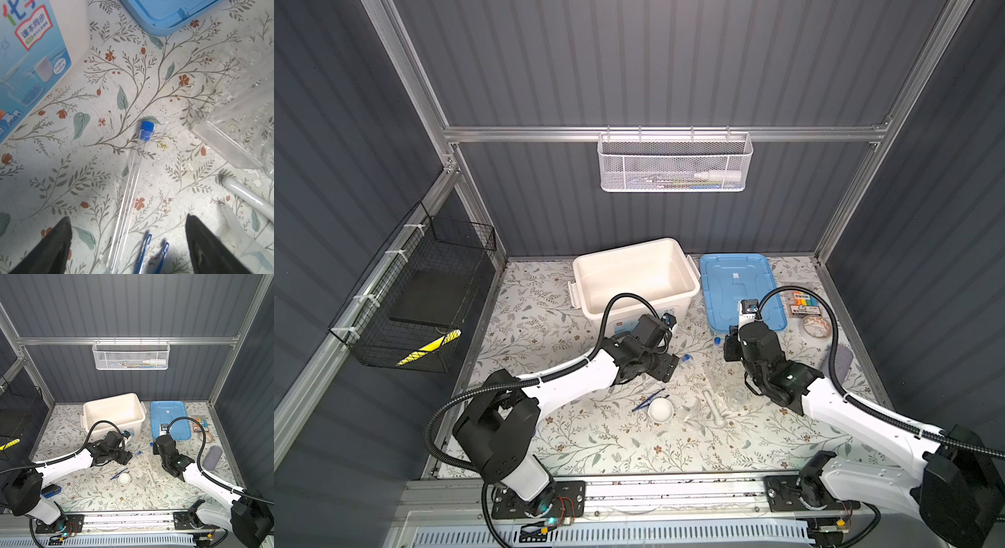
Tell me the along-axis distance from the gripper's tips to the dark blue tweezers at pixel (143,254). Use centimetres. Roughly is fine.
3 cm

Is the dark blue tweezers at pixel (143,254) found on the right side of the jaws from the camera's view? Reply YES or NO.
YES

